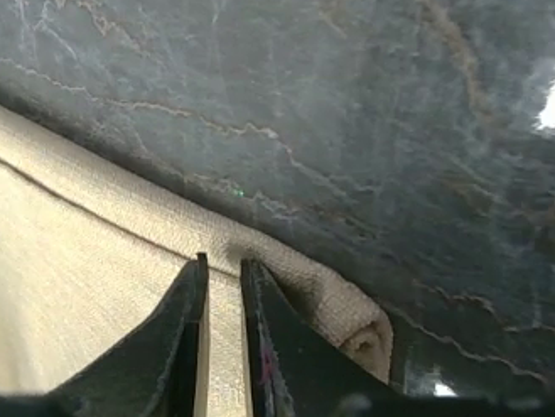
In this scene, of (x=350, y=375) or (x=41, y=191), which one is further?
(x=41, y=191)

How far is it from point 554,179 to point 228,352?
10.4cm

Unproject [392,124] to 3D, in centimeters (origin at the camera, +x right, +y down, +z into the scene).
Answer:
(1.9, -1.4, 11.3)

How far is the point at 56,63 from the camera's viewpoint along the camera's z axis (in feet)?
0.658

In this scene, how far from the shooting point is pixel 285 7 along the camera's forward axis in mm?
122

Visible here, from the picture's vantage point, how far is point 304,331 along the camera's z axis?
10.2cm

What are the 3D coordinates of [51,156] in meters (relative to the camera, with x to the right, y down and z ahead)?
(-0.071, -0.016, 0.203)

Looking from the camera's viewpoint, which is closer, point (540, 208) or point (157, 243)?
point (540, 208)

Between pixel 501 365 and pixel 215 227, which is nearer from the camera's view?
pixel 501 365

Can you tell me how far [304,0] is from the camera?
0.387 feet

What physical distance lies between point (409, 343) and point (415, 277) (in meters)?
0.015

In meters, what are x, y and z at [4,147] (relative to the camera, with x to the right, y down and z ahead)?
(-0.094, -0.021, 0.220)

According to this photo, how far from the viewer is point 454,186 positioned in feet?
0.355

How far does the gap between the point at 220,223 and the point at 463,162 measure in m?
0.068

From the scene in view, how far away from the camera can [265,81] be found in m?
0.133

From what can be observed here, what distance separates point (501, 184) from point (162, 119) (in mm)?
92

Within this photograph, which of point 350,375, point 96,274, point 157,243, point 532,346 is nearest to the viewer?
point 350,375

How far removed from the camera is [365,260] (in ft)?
0.423

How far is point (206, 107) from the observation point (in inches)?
5.92

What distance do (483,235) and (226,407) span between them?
107mm

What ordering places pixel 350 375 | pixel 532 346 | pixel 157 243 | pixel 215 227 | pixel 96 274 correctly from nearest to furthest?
pixel 350 375 < pixel 532 346 < pixel 215 227 < pixel 157 243 < pixel 96 274

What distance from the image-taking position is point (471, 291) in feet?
0.370

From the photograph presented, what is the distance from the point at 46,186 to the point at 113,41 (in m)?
0.065
